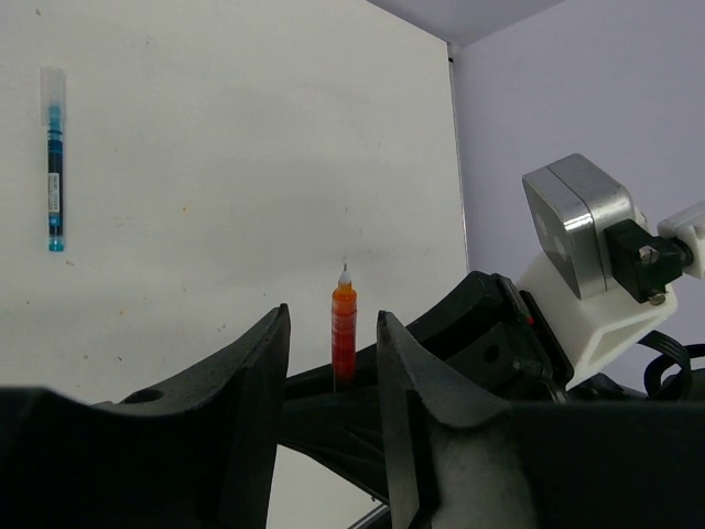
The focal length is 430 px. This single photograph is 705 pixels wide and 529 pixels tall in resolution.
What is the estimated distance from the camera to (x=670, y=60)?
23.31 inches

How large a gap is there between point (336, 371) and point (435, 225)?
1.821ft

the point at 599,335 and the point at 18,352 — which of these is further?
the point at 18,352

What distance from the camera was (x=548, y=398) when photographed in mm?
152

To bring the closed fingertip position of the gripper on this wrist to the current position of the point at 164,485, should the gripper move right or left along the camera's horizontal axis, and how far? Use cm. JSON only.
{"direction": "left", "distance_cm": 1.9}

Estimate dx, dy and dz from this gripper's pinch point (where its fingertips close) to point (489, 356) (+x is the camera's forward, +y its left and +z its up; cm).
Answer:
(1.1, -5.8, -1.6)

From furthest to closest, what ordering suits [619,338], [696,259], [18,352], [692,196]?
1. [692,196]
2. [18,352]
3. [619,338]
4. [696,259]

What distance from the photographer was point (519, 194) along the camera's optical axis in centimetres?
75.1

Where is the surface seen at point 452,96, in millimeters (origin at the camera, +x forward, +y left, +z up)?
(758, -179, 302)

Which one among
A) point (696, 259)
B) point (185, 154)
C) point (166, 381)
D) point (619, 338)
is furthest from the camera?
point (185, 154)

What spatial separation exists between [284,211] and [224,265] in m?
0.099

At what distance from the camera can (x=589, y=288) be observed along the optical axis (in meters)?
0.153

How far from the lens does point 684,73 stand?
1.914 feet

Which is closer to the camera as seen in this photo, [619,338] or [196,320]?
[619,338]

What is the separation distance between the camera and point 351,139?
57.1 centimetres

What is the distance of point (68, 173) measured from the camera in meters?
0.340

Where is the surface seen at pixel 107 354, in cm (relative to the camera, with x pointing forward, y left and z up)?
(35.5, 20.2, -7.2)

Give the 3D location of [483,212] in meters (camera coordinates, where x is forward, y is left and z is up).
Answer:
(0.801, -0.246, 0.103)

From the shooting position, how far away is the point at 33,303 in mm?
320

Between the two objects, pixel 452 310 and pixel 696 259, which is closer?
pixel 696 259

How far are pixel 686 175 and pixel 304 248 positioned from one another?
1.766ft

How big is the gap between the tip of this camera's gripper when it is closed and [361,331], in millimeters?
429

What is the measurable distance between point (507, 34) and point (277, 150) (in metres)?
0.512

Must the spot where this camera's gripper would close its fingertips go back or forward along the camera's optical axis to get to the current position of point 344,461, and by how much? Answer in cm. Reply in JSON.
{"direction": "forward", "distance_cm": 4.5}

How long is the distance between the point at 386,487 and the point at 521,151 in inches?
26.94

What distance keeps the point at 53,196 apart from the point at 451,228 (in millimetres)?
574

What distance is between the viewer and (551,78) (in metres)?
0.697
